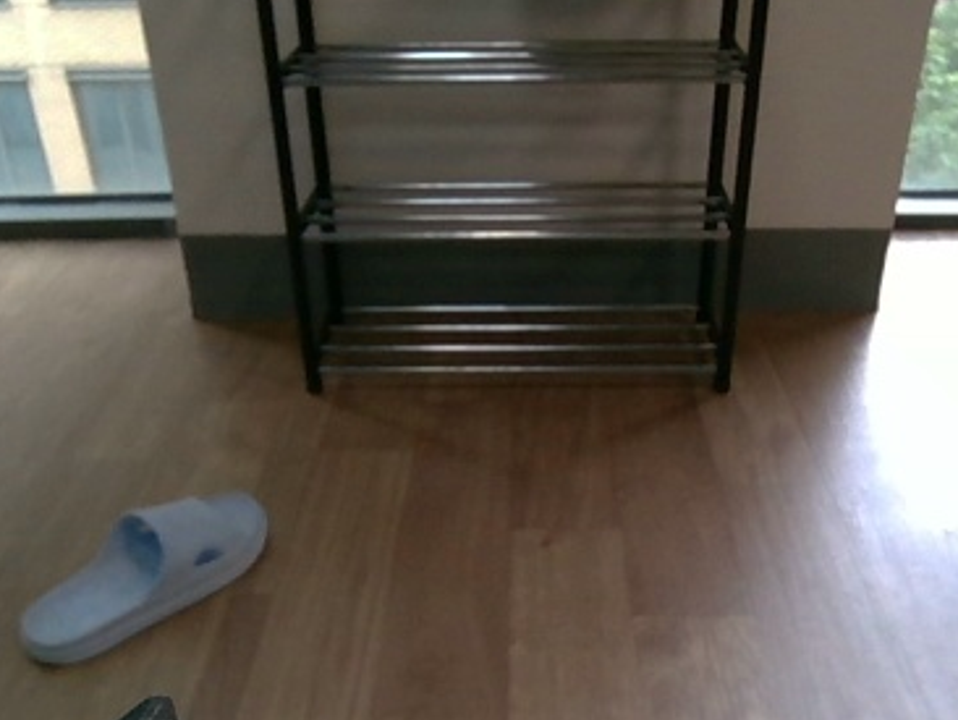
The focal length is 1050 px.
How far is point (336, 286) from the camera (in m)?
1.362
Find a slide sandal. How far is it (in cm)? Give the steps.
Position in the image: (166, 556)
Endpoints: (23, 633), (257, 505)
Span in pixels = sqrt((257 - 23)**2 + (633 - 505)**2) = 267 px
Actual span ~ 23.2 cm
Distance from the camera = focal length * actual span / span in pixels = 1050 * 23.2 / 267 = 91.2 cm
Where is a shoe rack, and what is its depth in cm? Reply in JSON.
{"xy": [333, 216], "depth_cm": 126.6}
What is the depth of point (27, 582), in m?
0.934
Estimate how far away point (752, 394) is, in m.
1.227
